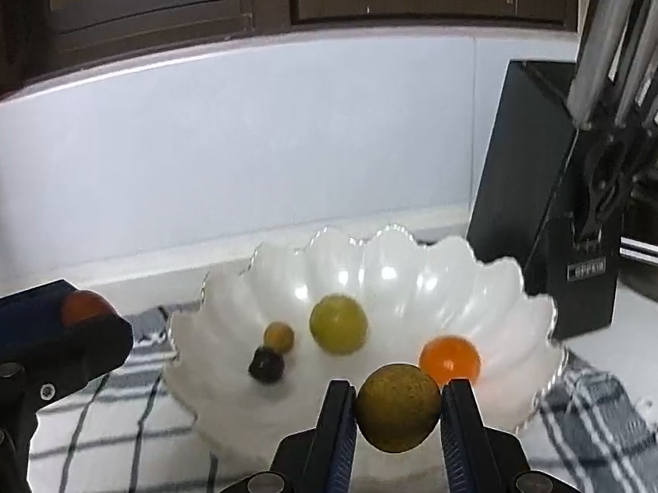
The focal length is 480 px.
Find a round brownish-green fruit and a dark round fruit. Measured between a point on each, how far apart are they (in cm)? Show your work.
Round brownish-green fruit: at (397, 401), depth ≈ 11.4 cm
Dark round fruit: at (267, 366), depth ≈ 35.3 cm
Offset across the image ≈ 11.0 cm
Depth offset = 35.3 − 11.4 = 23.9 cm
Straight-line distance = √(offset across the image² + depth offset²) = √(11.0² + 23.9²) = 26.3 cm
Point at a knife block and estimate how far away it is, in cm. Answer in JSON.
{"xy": [531, 189], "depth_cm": 36.7}
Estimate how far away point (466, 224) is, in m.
0.534
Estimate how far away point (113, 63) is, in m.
0.391
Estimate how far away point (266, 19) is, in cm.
44.0
